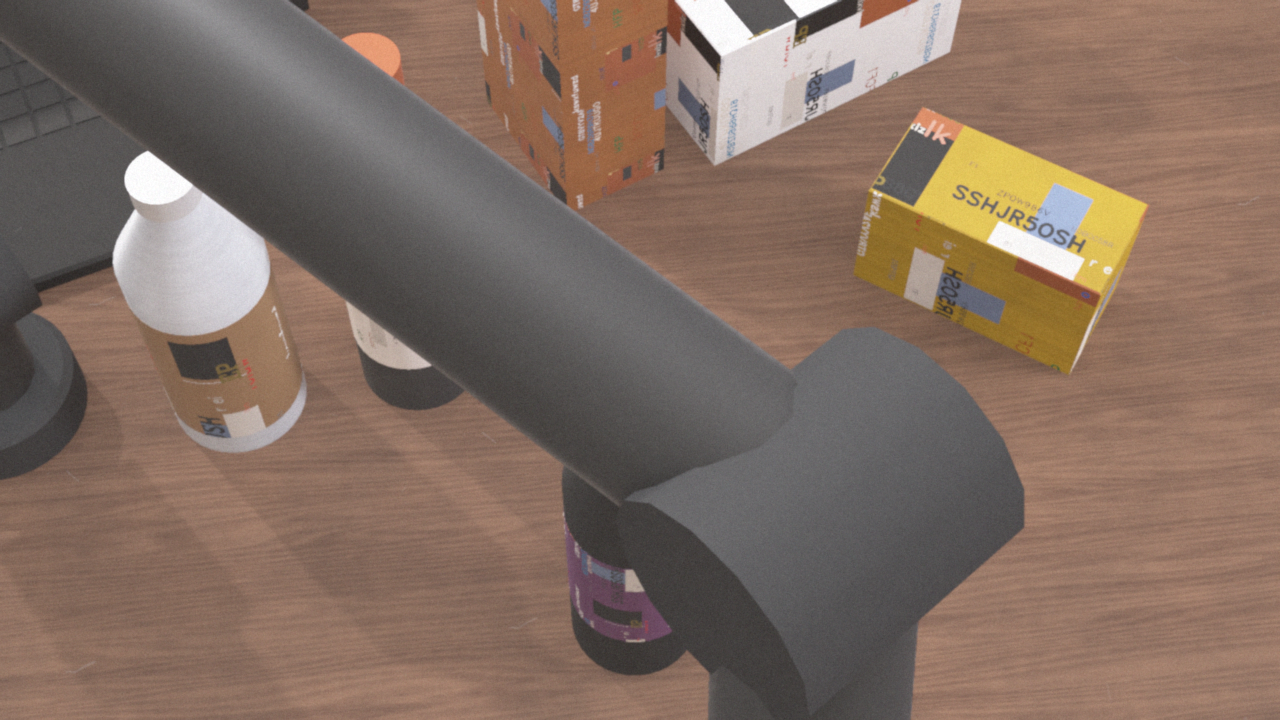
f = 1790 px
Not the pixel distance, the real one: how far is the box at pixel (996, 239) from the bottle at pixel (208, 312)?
approximately 37.6 cm
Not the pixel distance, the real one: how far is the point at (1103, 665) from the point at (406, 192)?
approximately 53.9 cm
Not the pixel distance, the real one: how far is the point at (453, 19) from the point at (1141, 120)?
approximately 40.0 cm
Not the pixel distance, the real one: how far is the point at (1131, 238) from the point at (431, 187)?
approximately 54.9 cm
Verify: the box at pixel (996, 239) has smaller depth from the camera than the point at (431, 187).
no
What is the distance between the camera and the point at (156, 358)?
approximately 83.5 cm
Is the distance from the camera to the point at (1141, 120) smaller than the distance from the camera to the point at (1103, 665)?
no
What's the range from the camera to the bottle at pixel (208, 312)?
approximately 79.0 cm
